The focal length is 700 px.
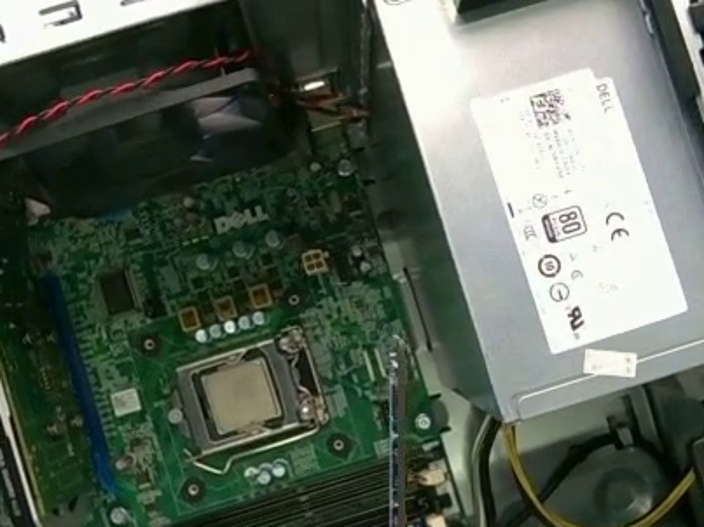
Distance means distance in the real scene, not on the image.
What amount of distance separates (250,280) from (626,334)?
0.194 metres

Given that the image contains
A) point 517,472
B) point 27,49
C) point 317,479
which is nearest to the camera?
point 27,49

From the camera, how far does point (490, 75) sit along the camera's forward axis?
20.9 cm

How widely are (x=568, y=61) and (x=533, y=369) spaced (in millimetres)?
92

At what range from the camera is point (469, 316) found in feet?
0.672

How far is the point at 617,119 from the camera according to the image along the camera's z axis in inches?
8.15

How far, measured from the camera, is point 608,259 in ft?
0.666

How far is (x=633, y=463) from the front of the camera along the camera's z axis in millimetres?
344

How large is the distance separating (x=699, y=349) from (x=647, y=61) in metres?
0.087

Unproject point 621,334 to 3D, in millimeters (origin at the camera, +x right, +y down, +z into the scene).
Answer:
(79, 21, 201)

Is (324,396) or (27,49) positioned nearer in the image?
(27,49)

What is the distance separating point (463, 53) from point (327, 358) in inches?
6.94

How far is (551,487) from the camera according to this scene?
1.116 ft

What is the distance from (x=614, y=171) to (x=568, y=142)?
16mm

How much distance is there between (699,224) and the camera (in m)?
0.204

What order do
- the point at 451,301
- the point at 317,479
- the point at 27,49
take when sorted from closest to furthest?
the point at 27,49 < the point at 451,301 < the point at 317,479

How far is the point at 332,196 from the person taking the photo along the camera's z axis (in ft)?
1.144

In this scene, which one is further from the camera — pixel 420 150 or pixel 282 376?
pixel 282 376

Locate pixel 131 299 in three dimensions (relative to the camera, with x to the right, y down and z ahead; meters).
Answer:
(-0.109, 0.018, 0.342)

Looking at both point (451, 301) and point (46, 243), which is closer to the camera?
point (451, 301)

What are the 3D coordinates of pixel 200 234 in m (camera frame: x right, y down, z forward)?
(-0.075, -0.014, 0.347)

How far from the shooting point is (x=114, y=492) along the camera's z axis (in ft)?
1.094

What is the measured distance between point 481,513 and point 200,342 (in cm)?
16.1
